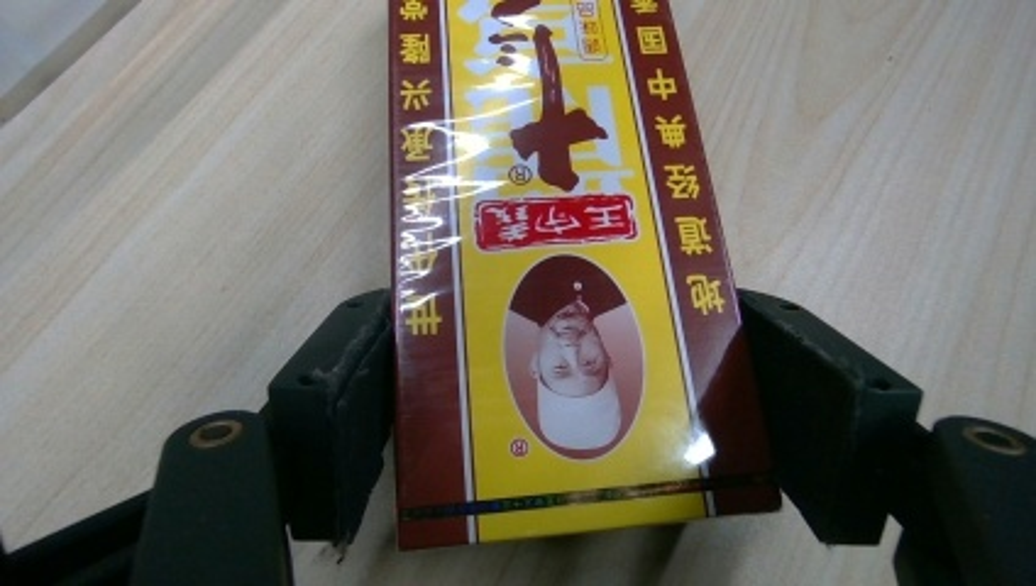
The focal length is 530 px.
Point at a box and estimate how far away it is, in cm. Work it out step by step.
Location: (580, 421)
Edge pixels: (394, 275), (726, 262)
Apparent size = √((726 - 394)² + (275 - 262)²) = 332 px
Physical size ≈ 5.0 cm
Distance from the camera = focal length · physical size / apparent size = 530 · 5.0 / 332 = 8.0 cm
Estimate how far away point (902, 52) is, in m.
0.14
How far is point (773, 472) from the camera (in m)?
0.07
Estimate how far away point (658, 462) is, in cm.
7.3
